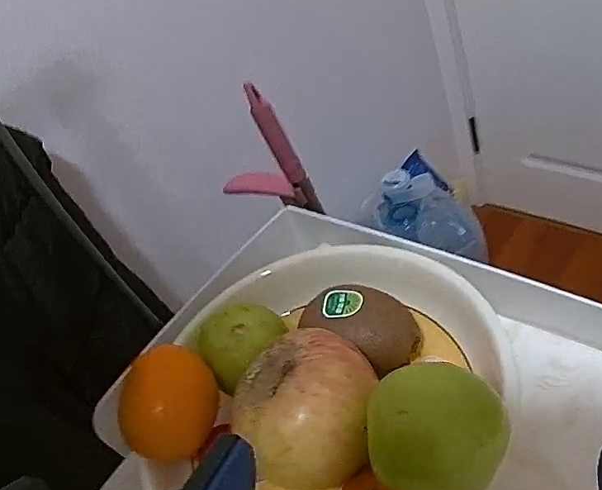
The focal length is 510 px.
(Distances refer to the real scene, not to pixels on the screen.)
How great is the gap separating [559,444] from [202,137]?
732mm

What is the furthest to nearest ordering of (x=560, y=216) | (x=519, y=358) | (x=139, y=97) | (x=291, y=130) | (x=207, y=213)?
1. (x=560, y=216)
2. (x=291, y=130)
3. (x=207, y=213)
4. (x=139, y=97)
5. (x=519, y=358)

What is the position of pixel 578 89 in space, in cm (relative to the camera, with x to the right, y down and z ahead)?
(59.3, -36.8, 97.4)

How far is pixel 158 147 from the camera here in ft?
2.518

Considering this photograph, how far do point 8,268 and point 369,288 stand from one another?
41.7cm

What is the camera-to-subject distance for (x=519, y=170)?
4.121ft

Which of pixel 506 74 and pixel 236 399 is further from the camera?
pixel 506 74

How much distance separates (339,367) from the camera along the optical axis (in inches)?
7.88

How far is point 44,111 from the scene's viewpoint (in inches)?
24.55

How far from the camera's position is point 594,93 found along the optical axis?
947mm

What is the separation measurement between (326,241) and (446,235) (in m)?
0.566

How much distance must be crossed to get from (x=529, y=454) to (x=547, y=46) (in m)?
1.020

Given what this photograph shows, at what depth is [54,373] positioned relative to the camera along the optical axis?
1.634 feet

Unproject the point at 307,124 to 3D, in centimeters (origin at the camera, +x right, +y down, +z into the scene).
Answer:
(0.6, -23.2, 96.6)

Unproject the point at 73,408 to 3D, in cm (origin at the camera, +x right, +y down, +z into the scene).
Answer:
(-25.7, 16.5, 49.7)

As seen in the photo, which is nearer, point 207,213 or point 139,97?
point 139,97

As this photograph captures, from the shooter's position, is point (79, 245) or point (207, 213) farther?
point (207, 213)

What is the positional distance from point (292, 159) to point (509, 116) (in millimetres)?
874

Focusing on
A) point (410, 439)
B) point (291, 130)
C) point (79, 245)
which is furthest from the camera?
point (291, 130)

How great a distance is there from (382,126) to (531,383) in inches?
37.35

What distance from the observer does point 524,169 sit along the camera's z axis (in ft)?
4.059

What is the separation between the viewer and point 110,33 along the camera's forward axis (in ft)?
2.154

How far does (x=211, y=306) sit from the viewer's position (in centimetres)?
30.8
